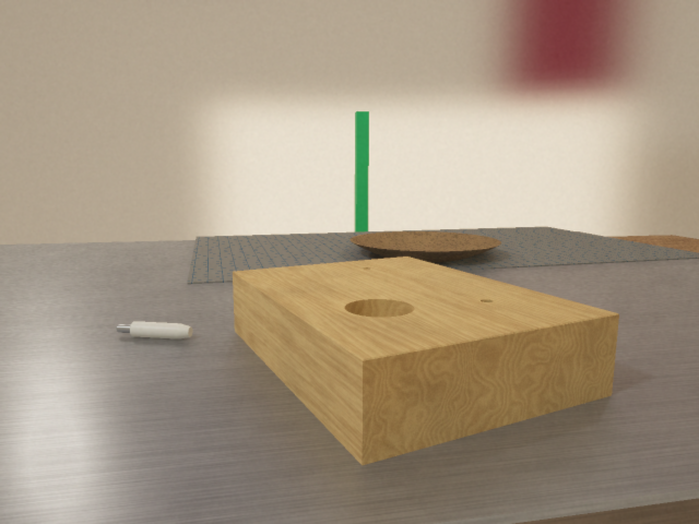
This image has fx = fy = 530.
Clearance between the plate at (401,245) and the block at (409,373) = 6.2 inches
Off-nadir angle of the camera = 80°
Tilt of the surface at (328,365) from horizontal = 90°
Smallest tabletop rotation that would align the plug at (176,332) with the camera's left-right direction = 9°
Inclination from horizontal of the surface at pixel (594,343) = 90°
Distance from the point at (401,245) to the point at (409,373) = 20.0 inches
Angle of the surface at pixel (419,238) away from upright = 65°
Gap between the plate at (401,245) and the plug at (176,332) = 11.0 inches
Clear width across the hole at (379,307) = 1.3 inches
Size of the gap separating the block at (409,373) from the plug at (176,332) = 1.1 inches
